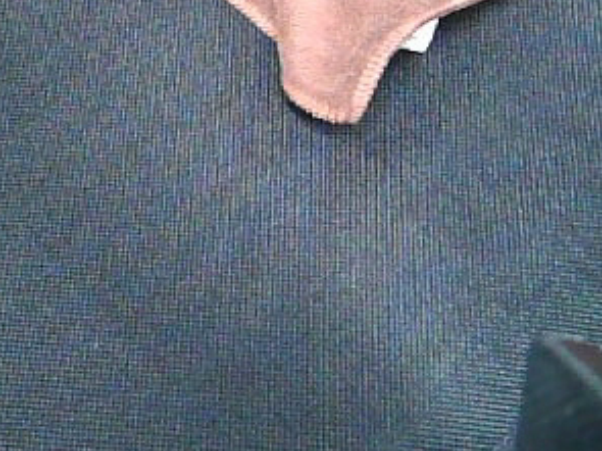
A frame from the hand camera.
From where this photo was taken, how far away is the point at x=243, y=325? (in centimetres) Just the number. 35.2
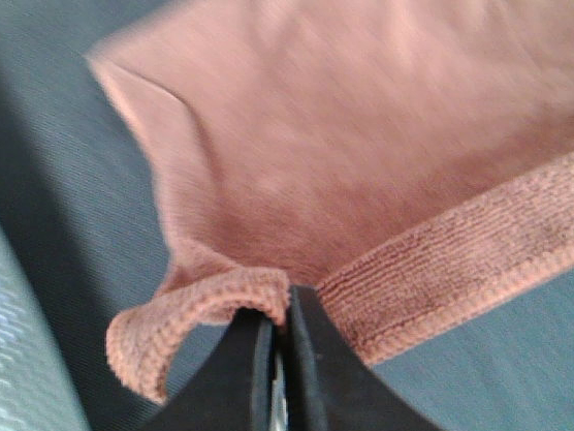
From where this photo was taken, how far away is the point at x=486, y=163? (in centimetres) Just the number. 29.9
